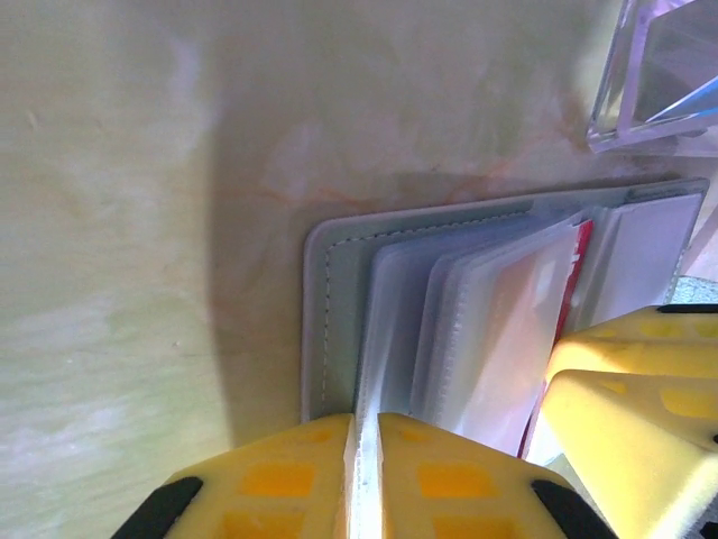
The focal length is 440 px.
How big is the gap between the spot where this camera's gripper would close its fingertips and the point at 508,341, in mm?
36

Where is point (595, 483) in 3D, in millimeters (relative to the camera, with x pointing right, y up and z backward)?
(55, -50, -102)

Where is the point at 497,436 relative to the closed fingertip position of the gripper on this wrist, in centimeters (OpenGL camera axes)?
(3.5, -1.4, -1.9)

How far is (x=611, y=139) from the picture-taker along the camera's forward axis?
0.111 metres

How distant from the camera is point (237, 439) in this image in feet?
0.267

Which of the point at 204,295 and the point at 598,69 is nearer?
the point at 204,295

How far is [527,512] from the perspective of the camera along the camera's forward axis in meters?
0.057

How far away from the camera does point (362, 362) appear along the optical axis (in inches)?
3.33

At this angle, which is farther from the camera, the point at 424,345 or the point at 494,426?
the point at 494,426

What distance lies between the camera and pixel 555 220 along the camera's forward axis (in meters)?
0.105

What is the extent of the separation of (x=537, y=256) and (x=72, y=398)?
88 mm

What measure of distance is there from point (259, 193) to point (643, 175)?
0.127 metres

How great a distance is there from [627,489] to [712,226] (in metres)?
0.152

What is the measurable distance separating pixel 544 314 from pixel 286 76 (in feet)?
0.268

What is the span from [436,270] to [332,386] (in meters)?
0.030

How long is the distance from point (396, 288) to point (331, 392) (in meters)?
0.025

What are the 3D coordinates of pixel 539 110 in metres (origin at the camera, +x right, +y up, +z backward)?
(0.040, 0.035, -0.097)

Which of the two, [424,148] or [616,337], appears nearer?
[424,148]

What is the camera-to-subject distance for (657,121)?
10.5 centimetres

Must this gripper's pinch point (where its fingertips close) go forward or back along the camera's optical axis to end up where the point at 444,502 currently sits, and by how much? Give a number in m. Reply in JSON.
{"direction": "back", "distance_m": 0.036}

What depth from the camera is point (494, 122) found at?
3.55 inches

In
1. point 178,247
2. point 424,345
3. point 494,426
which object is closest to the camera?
point 178,247

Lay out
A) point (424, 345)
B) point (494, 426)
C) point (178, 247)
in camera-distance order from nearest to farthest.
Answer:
point (178, 247)
point (424, 345)
point (494, 426)

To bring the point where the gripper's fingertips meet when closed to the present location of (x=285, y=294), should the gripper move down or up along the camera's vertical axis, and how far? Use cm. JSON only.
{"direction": "up", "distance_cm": 2.5}

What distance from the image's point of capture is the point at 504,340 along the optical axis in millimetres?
98

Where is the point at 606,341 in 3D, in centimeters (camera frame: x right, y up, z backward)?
(6.9, -2.0, -12.1)

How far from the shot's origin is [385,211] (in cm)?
8.2
